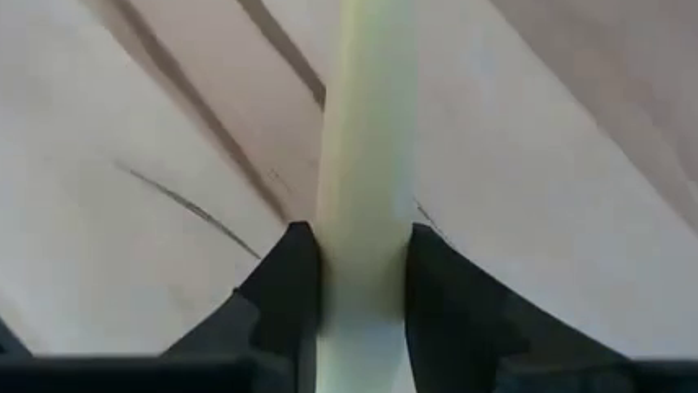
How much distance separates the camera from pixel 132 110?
15.8cm

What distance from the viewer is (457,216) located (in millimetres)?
160

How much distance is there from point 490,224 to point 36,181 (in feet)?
0.466

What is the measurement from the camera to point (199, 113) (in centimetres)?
15.7

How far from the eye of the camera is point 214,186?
16.1 cm

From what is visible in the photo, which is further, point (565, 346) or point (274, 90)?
point (274, 90)

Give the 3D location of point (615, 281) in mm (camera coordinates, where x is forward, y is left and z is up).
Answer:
(161, -77, -24)

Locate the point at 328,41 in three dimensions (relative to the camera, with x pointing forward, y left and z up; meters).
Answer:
(0.151, 0.006, 0.045)

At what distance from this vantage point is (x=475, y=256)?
0.531ft

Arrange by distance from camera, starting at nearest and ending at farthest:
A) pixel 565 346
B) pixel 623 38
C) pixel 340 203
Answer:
1. pixel 565 346
2. pixel 340 203
3. pixel 623 38

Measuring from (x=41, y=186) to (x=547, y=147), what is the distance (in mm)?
156

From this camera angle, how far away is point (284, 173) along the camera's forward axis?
159mm

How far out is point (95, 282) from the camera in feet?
0.555

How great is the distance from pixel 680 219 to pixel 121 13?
6.83 inches

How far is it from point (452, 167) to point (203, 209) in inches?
3.02

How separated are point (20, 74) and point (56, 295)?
0.073 metres

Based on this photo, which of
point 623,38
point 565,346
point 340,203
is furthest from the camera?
point 623,38

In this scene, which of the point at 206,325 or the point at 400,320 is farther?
the point at 400,320

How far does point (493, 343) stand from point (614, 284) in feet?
0.362

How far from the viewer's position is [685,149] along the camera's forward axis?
15.3 centimetres

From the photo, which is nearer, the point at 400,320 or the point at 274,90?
the point at 400,320

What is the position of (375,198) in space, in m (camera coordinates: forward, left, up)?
(0.094, -0.005, 0.000)

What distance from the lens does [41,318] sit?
0.567 ft
